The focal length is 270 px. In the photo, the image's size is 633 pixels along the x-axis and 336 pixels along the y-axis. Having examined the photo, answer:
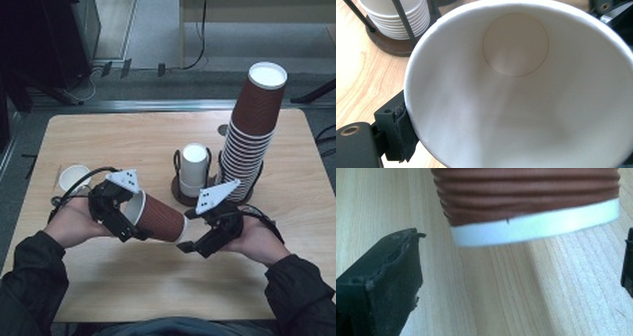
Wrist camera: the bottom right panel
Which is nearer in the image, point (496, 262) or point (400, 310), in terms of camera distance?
point (400, 310)

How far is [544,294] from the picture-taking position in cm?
18.2

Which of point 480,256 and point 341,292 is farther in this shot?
point 480,256

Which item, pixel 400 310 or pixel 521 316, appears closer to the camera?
pixel 400 310

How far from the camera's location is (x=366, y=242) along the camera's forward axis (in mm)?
229

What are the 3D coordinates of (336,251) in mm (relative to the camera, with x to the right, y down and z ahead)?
(-121, -1, 230)

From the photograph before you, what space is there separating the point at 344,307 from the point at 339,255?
0.183 metres

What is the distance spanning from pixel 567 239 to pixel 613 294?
0.049 meters

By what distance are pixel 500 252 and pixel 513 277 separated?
22 mm

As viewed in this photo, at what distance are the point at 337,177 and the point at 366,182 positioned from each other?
3.5 centimetres

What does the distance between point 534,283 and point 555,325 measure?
3.0cm

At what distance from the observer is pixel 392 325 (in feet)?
0.254

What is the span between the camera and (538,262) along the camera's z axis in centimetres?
19.2

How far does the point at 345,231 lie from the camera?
238 mm

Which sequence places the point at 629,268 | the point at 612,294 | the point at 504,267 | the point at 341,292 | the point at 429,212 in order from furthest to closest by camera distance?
the point at 429,212, the point at 504,267, the point at 612,294, the point at 629,268, the point at 341,292

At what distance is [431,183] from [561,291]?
0.147 m

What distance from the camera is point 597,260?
0.606ft

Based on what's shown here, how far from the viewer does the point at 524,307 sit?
0.180m

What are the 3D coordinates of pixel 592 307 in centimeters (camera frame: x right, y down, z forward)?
(6.8, 3.5, 17.2)

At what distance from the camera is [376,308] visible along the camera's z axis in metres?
0.068

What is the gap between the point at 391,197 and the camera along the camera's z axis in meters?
0.246

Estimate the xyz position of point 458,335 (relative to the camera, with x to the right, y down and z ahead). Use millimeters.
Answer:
(-16, 53, 181)

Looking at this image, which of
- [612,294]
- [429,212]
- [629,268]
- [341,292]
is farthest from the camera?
[429,212]
